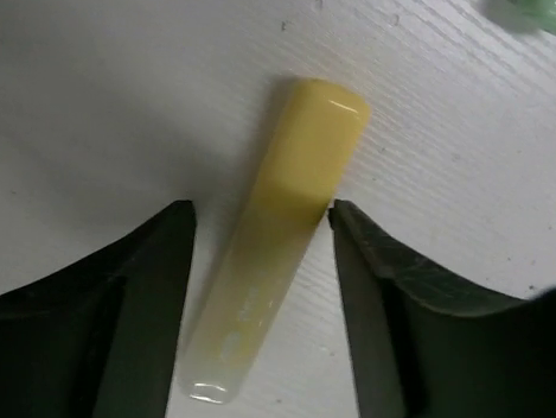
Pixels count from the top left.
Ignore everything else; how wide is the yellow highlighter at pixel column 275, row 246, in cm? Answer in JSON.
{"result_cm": 2.5}
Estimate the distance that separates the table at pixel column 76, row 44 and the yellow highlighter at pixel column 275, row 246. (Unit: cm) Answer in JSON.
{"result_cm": 8.3}
